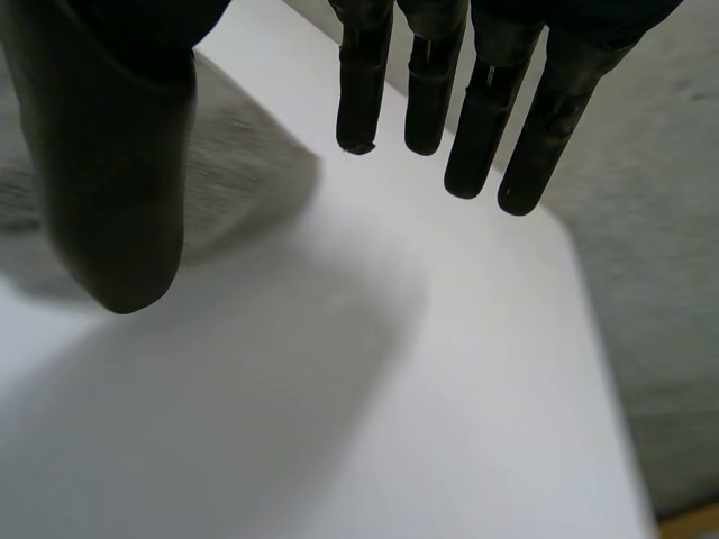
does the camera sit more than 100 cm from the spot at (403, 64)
No.

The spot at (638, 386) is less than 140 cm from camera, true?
Yes.

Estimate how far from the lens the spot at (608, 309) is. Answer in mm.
Approximately 683 mm.

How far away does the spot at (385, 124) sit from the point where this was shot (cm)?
Approximately 47.2 cm.

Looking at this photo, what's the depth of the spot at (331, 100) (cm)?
Approximately 42.3 cm.

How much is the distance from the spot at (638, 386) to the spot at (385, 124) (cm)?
Approximately 62.6 cm.

